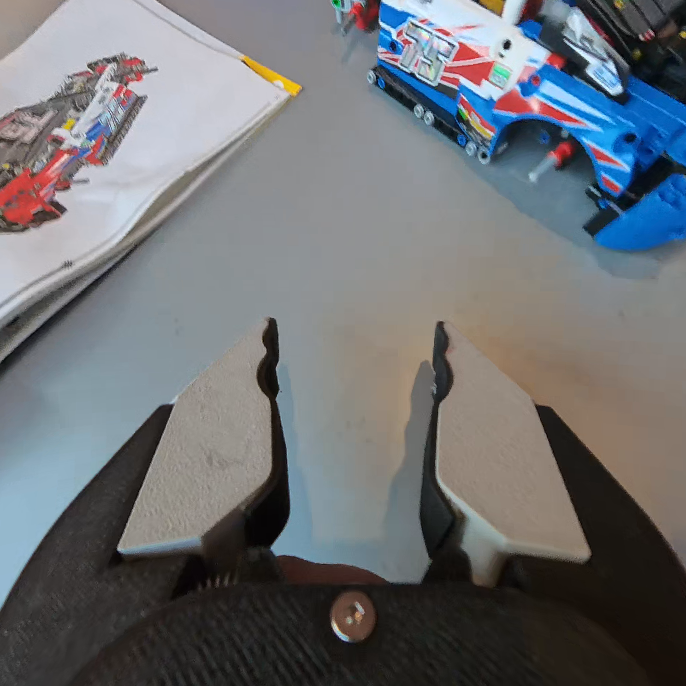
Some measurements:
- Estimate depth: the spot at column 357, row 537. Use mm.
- approx. 157 millimeters
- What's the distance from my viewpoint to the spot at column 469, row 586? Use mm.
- approx. 51 millimeters
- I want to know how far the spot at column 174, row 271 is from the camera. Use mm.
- approx. 212 millimeters
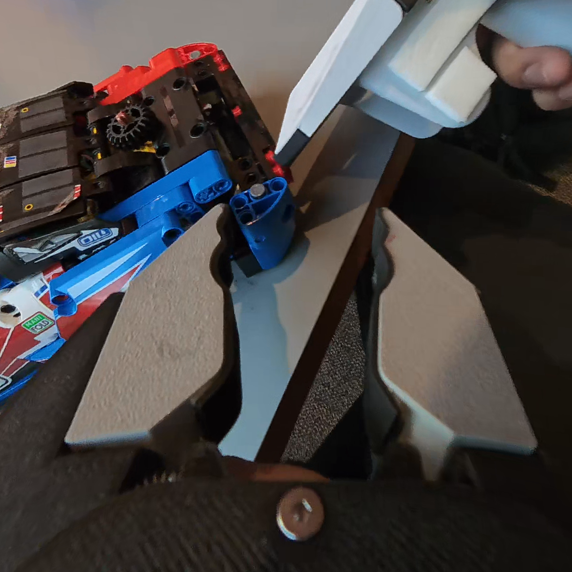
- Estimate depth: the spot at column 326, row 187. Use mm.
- approx. 181 millimeters
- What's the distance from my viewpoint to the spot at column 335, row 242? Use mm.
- approx. 171 millimeters
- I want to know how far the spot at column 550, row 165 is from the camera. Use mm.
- approx. 786 millimeters
